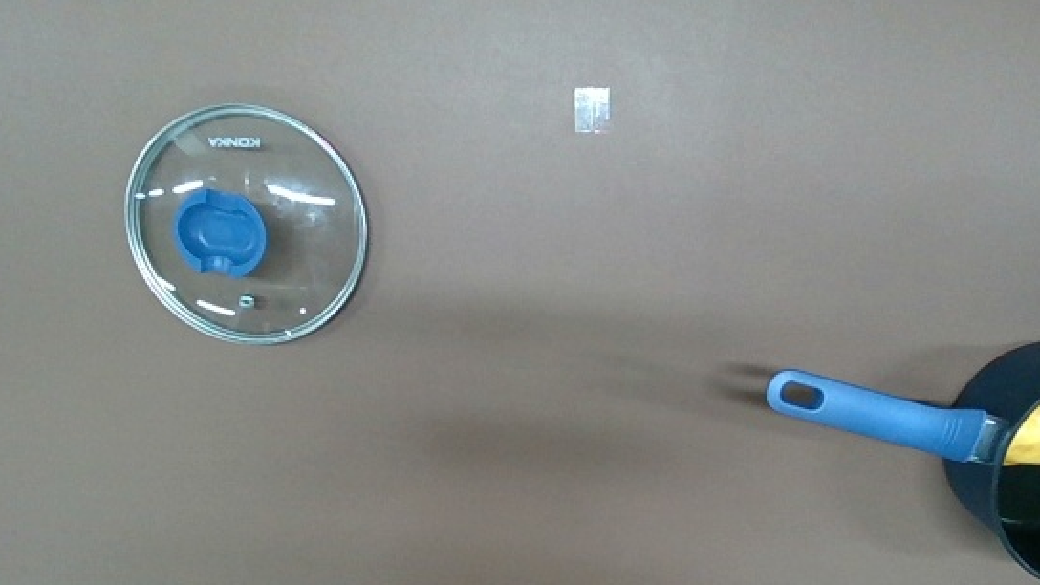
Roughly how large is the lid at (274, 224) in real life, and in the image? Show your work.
Real span ≈ 17.2 cm
Edge pixels: (127, 224), (366, 224)
Span in the image = 366 − 127 = 239 px
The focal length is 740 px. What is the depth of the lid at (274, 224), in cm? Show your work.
Distance = focal length × real span / span in the image = 740 × 17.2 / 239 = 53.3 cm
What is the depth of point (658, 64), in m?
0.506
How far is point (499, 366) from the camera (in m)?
0.556
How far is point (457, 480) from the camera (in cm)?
57.7
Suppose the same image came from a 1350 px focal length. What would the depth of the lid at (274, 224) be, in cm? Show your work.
Distance = focal length × real span / span in the image = 1350 × 17.2 / 239 = 97.2 cm
